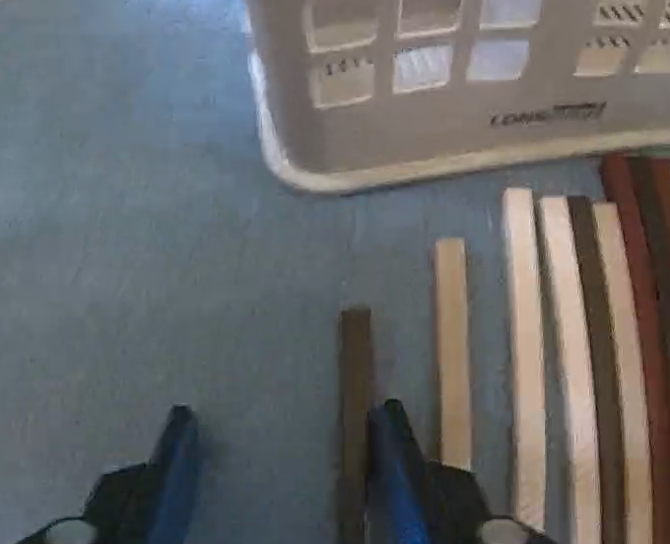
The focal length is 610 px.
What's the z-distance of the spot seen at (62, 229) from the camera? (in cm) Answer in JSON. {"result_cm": 14.2}
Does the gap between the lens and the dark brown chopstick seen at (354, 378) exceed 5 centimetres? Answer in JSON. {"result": true}
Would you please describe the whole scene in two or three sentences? A row of long, narrow strips in pale, dark brown and reddish tones lies on a blue-grey surface. A light-coloured plastic basket with rectangular openings stands behind them. Two dark gripper fingers with blue inner faces reach in from the bottom, one of them close to a dark brown strip.
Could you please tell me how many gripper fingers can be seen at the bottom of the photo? Two gripper fingers
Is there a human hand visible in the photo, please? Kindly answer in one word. No
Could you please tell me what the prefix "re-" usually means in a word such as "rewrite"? The prefix "re-" usually means "again".
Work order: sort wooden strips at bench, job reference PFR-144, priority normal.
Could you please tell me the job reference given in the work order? PFR-144
